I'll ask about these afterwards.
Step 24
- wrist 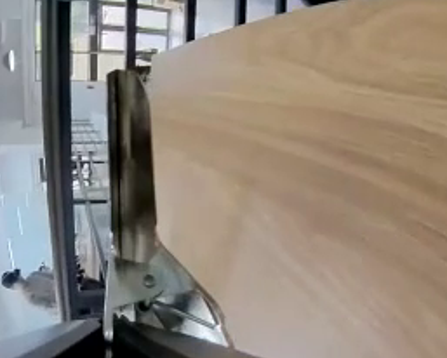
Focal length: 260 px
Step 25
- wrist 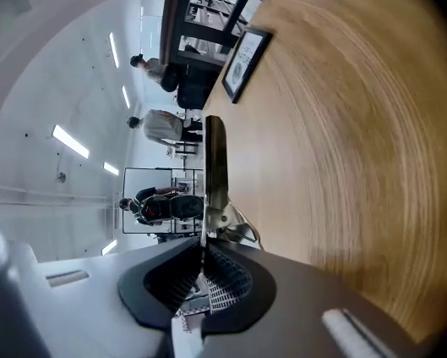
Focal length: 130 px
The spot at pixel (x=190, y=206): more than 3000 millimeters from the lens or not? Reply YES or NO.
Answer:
NO
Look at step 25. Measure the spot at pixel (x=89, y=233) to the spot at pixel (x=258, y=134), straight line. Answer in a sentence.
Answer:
Going straight from the spot at pixel (x=89, y=233) to the spot at pixel (x=258, y=134) covers 4926 millimeters.
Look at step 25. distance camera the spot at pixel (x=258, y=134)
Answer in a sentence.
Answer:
The photo places the spot at pixel (x=258, y=134) at a depth of 275 millimeters.
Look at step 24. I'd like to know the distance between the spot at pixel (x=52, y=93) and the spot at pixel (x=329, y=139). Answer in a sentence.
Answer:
The estimated distance from the spot at pixel (x=329, y=139) to the spot at pixel (x=52, y=93) is 620 millimeters.
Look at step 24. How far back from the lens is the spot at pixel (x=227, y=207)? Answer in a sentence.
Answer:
The spot at pixel (x=227, y=207) sits 385 millimeters from the camera.
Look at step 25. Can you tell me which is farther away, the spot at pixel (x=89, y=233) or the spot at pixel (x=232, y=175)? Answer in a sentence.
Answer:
Seen from the camera, of the spot at pixel (x=89, y=233) and the spot at pixel (x=232, y=175) the further one is the spot at pixel (x=89, y=233).
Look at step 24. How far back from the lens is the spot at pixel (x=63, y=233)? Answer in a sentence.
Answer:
The photo places the spot at pixel (x=63, y=233) at a depth of 681 millimeters.
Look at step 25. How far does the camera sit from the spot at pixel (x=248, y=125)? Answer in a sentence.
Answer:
In camera coordinates, the spot at pixel (x=248, y=125) has a depth of 307 millimeters.
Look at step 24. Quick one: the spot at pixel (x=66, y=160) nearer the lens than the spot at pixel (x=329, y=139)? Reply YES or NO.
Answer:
NO
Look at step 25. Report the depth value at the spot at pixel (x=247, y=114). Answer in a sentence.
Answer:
In camera coordinates, the spot at pixel (x=247, y=114) has a depth of 308 millimeters.
